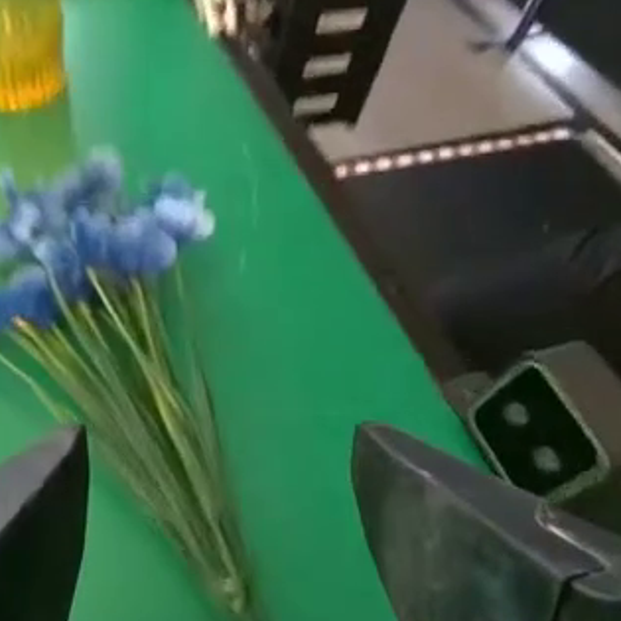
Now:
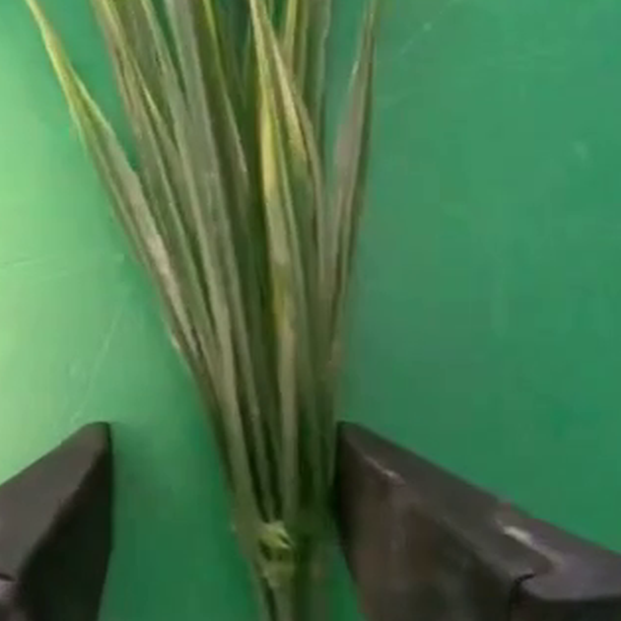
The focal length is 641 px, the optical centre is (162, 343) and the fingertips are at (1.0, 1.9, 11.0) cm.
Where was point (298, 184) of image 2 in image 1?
[183, 422]
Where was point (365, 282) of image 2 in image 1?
[238, 481]
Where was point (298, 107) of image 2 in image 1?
[174, 394]
